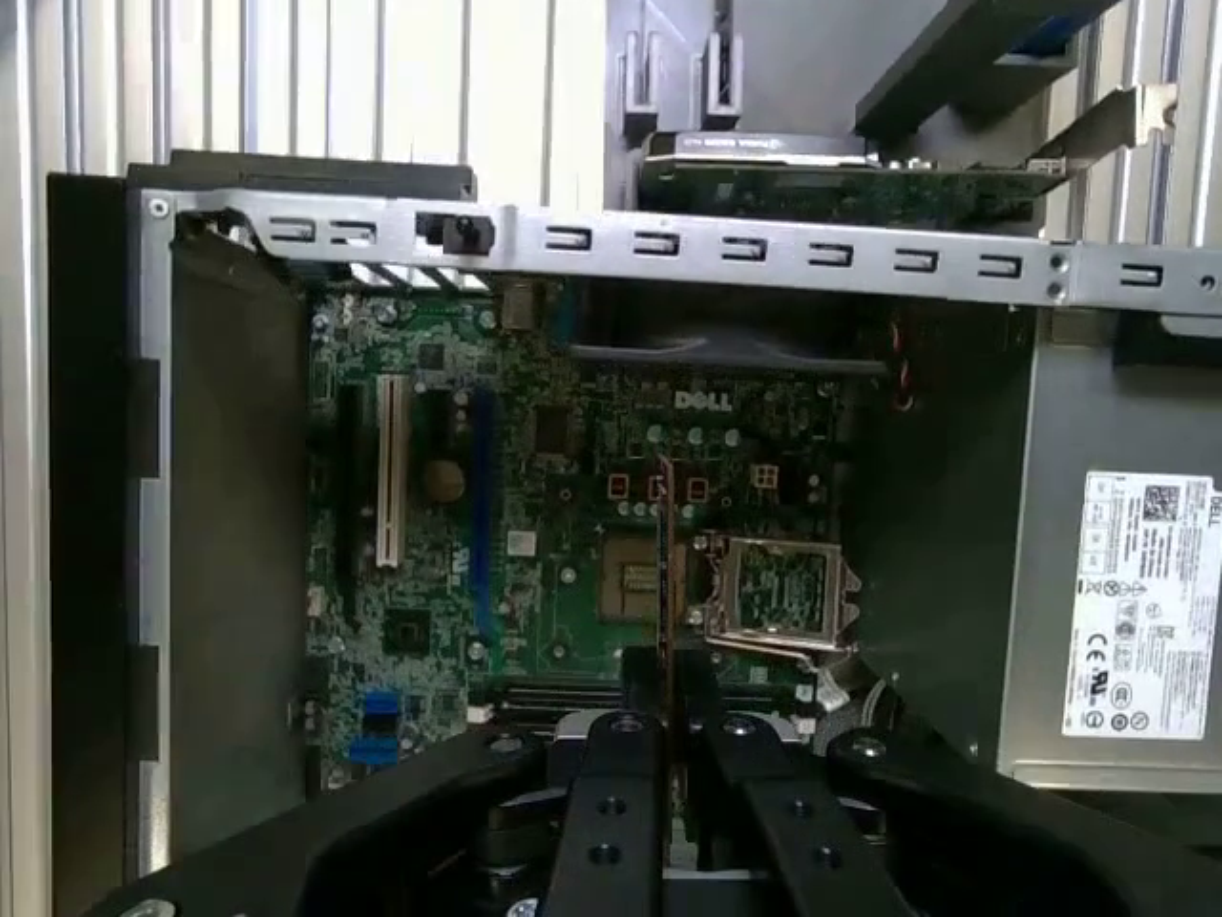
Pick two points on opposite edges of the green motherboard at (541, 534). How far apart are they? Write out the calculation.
Physical span: about 24.7 cm
Edges: (310, 534), (835, 534)
Apparent span = 835 - 310 = 525 px
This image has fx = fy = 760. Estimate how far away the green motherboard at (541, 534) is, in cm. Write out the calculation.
Depth = focal length * physical span / apparent span = 760 * 24.7 / 525 = 35.8 cm
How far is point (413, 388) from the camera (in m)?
0.345
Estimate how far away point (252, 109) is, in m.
0.344
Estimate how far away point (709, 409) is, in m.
0.351
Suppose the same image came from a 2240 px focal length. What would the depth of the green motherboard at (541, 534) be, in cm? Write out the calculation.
Depth = focal length * physical span / apparent span = 2240 * 24.7 / 525 = 105.4 cm
